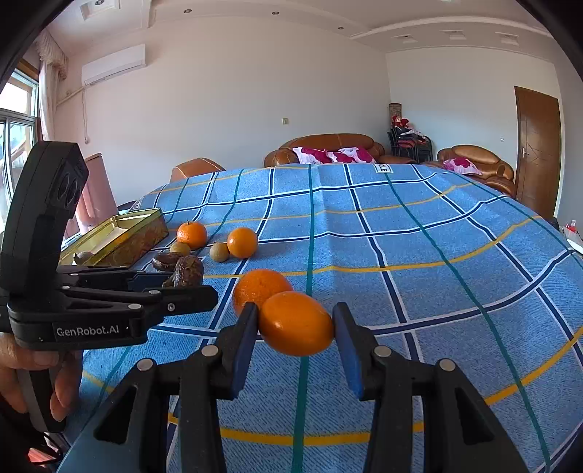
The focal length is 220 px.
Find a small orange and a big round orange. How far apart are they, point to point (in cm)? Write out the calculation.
Small orange: pixel (258, 285), depth ≈ 14.9 cm
Big round orange: pixel (296, 326), depth ≈ 10.3 cm
Offset in the image plane ≈ 2.8 cm
Depth offset = 14.9 - 10.3 = 4.6 cm
Distance = √(offset in the image plane² + depth offset²) = √(2.8² + 4.6²) = 5.4 cm
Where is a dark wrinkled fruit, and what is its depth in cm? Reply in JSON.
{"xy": [164, 261], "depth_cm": 22.5}
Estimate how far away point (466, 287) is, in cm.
16.3
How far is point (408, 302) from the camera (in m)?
0.168
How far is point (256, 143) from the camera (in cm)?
256.3
